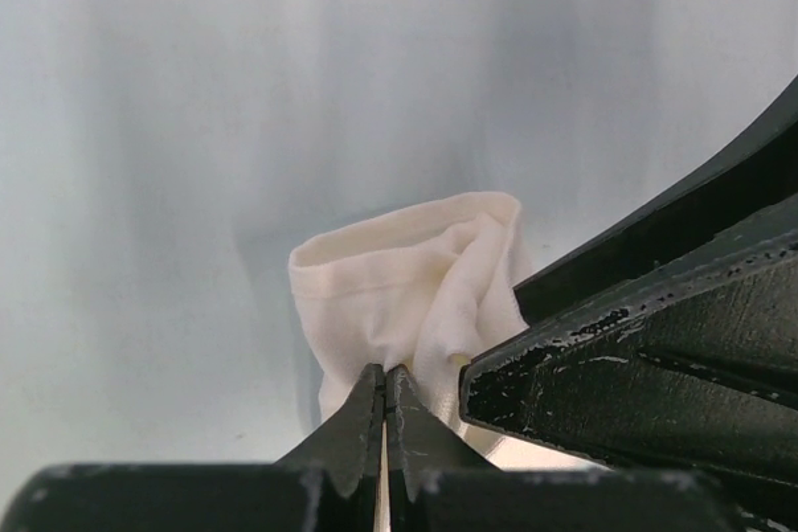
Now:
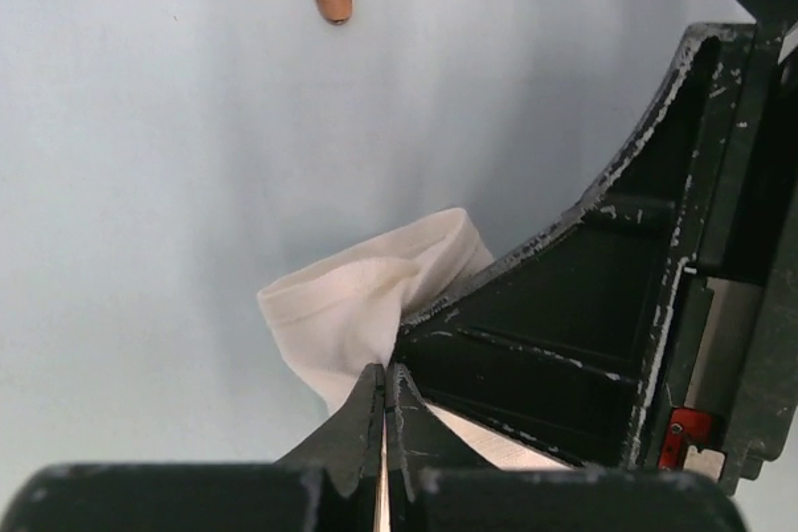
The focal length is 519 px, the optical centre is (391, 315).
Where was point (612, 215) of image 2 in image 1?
moved
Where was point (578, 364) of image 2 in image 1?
moved
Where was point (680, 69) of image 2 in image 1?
moved
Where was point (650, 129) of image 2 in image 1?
moved
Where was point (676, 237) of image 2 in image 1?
moved
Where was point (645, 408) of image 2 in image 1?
moved
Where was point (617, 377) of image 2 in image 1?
moved
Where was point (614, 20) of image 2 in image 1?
out of view
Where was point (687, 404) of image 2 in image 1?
moved
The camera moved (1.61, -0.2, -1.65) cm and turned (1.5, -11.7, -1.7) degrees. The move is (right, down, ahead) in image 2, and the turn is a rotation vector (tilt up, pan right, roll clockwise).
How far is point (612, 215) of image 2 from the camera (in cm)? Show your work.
Same point in image 1: it moved, so can't triangulate
Depth by eye: about 11.2 cm
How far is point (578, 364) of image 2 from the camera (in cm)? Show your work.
Same point in image 1: it moved, so can't triangulate
Depth by eye: about 12.4 cm
